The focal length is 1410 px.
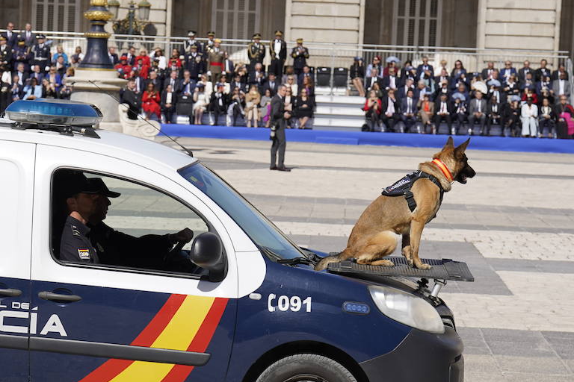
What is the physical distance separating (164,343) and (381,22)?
40.9 metres

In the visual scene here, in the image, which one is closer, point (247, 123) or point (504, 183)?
point (504, 183)

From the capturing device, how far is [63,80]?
34588 mm

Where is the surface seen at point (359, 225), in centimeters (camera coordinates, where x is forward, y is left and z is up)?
(825, -42, -20)

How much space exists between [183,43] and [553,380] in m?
32.6

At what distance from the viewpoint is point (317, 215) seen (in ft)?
62.6

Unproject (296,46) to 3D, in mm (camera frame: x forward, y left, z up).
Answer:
(40270, -259, 4106)

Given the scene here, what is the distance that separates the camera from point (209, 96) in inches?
1536

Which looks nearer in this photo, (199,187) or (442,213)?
(199,187)

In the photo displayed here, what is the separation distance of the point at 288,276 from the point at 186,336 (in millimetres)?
613

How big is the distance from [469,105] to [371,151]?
5100 mm

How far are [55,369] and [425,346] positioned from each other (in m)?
1.92

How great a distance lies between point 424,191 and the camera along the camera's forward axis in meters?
8.55

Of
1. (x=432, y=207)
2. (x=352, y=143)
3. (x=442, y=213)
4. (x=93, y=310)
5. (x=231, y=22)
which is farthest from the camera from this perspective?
(x=231, y=22)

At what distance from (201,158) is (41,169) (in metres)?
21.9

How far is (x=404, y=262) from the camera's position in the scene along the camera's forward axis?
809 cm

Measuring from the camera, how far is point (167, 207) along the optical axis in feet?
32.5

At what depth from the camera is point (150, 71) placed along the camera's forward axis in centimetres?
3919

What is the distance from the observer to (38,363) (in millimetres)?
7208

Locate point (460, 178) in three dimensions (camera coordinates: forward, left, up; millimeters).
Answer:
(8876, -1077, 76)

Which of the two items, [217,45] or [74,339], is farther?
[217,45]

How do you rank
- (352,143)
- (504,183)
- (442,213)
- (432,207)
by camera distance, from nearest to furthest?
(432,207) < (442,213) < (504,183) < (352,143)

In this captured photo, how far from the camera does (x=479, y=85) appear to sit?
128 ft
